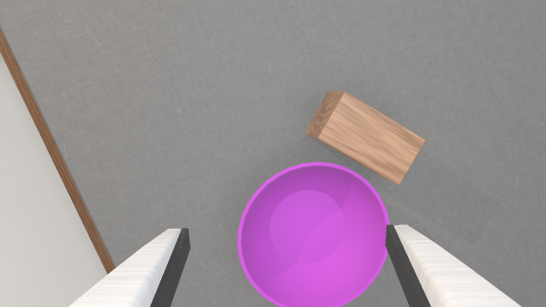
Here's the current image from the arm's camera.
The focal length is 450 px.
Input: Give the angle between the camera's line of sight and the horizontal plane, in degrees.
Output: 80°
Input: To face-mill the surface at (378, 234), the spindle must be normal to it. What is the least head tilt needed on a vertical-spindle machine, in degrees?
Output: 63°
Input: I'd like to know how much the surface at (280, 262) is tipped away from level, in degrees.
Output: 35°
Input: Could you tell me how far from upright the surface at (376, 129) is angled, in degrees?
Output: 90°
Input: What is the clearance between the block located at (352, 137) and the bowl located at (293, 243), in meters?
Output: 0.008 m
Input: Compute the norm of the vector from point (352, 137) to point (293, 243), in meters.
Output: 0.121 m
